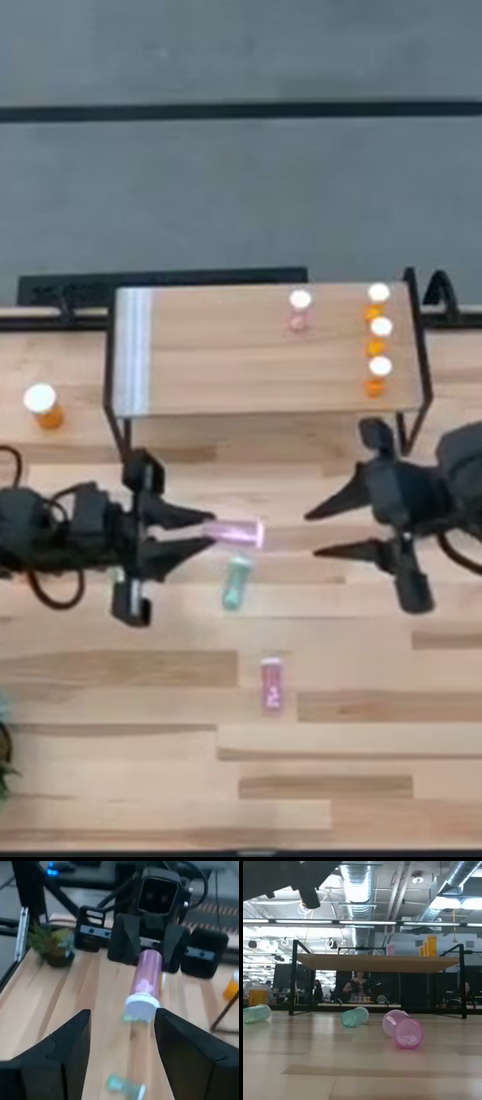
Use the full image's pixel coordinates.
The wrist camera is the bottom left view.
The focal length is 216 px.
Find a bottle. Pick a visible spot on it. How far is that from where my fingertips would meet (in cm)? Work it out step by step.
Where the fingertips would meet: pixel (123, 1018), depth ≈ 10.9 cm
Bottle: pixel (147, 974), depth ≈ 17.6 cm
Forward = object depth - fingertip depth = 17.6 - 10.9 = 6.7 cm
Right of the fingertips ≈ 2.6 cm
Down from the fingertips ≈ -2.4 cm
Distance = sqrt(forward^2 + right^2 + down^2) = sqrt(6.7^2 + 2.6^2 + (-2.4)^2) = 7.6 cm
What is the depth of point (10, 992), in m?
0.522
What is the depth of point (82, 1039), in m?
0.084
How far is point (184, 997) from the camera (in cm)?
54.1
